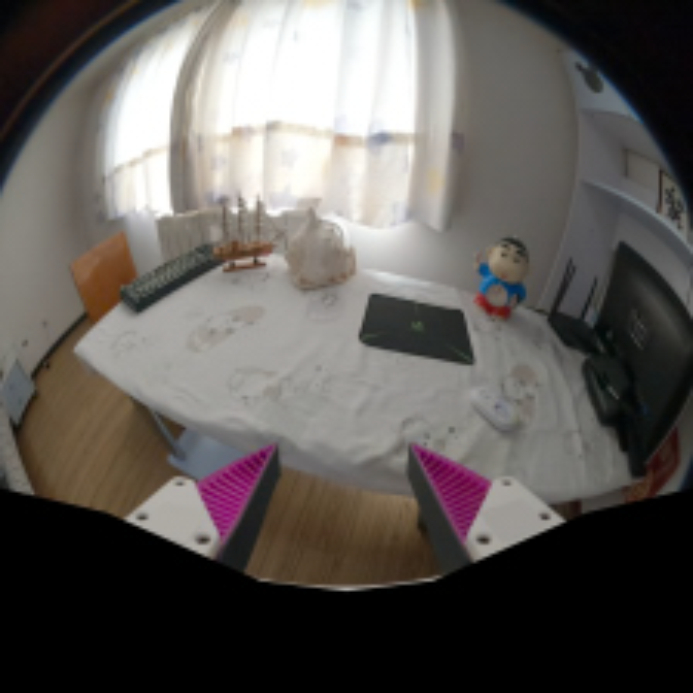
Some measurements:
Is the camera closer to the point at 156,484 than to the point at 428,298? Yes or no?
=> no
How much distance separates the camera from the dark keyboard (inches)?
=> 24.0in
